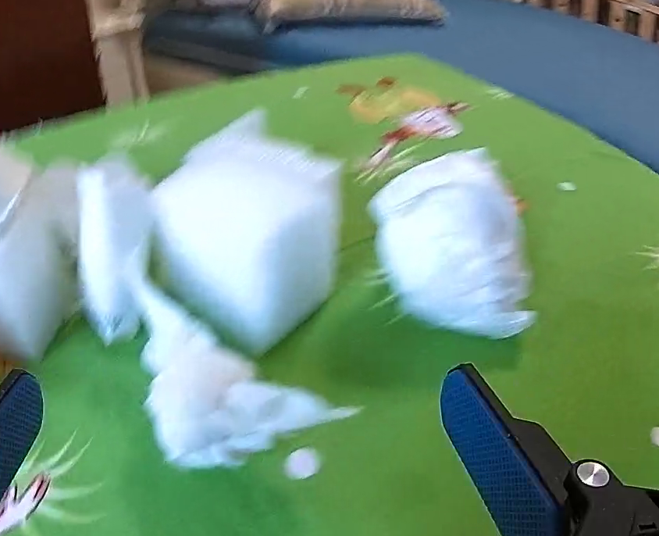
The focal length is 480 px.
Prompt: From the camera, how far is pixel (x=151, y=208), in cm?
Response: Estimated at 18.7 cm.

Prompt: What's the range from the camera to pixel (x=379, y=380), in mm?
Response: Looks like 197 mm.

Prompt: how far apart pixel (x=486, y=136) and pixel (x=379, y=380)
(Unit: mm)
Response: About 273 mm apart.

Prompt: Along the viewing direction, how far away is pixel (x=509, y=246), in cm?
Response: Somewhere near 19.7 cm.

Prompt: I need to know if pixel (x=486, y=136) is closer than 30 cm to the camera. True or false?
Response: false

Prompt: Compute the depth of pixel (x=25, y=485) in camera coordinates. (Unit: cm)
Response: 14.3 cm from the camera.

